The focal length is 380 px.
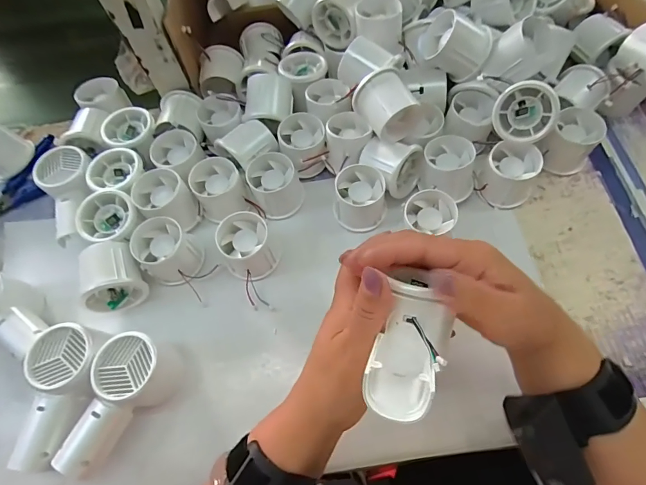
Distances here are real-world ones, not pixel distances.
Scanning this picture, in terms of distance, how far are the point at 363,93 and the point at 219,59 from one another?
0.211m

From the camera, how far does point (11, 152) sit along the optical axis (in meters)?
0.469

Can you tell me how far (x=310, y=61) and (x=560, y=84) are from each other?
29.3 centimetres

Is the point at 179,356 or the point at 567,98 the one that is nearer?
the point at 179,356

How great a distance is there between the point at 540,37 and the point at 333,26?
23.0 cm

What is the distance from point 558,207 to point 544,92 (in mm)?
125

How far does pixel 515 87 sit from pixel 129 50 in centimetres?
39.6

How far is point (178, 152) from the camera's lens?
0.433 meters

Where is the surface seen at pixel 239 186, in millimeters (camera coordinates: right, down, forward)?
(-90, -60, 412)

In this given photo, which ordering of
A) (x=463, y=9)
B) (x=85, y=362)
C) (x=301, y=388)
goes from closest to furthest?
1. (x=301, y=388)
2. (x=85, y=362)
3. (x=463, y=9)

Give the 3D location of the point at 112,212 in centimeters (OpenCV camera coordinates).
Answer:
(-21.6, -3.1, 39.9)

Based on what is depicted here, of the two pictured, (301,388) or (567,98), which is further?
(567,98)

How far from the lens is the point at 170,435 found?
34.6 centimetres

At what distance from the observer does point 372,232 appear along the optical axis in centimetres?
40.8

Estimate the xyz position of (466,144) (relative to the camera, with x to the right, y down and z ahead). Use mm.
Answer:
(149, -102, 388)

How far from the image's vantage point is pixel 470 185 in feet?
1.316

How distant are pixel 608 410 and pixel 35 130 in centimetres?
68.4

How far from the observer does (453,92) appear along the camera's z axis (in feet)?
1.369

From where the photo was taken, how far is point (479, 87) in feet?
1.324

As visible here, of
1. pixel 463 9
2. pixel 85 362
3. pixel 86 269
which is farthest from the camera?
pixel 463 9

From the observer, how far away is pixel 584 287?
1.195 ft

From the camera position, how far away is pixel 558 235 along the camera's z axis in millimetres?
389

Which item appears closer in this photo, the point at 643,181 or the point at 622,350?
the point at 622,350
